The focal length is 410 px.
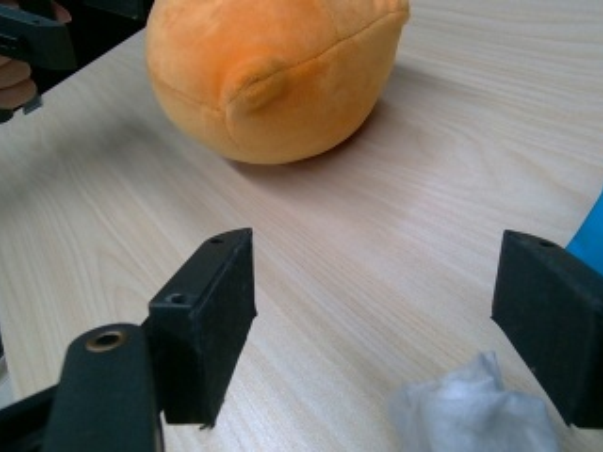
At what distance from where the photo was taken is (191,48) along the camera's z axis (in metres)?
0.18

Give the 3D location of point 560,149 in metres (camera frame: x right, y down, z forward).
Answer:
(0.123, -0.036, 0.184)

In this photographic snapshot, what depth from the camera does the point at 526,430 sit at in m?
0.10

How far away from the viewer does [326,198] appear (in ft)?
0.73

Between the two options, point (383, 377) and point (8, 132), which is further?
point (8, 132)

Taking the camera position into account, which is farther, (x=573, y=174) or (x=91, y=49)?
(x=91, y=49)

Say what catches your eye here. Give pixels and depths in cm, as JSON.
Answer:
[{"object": "crumpled white tissue", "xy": [470, 405], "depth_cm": 9.8}]

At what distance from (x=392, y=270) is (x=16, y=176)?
37.4 centimetres

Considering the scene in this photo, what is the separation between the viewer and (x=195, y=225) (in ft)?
0.82

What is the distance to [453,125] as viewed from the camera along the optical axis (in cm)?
22.2

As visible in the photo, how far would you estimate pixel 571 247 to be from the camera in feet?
0.38

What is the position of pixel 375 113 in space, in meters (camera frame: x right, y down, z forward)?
(0.047, -0.071, 0.255)

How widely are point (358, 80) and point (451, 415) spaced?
0.504 ft

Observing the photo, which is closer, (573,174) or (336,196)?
(573,174)

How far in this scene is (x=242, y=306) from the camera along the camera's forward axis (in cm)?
9.6

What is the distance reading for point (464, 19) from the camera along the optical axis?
28.6 cm

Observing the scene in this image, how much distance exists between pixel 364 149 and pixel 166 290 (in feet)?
0.59

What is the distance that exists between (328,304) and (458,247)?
0.203ft
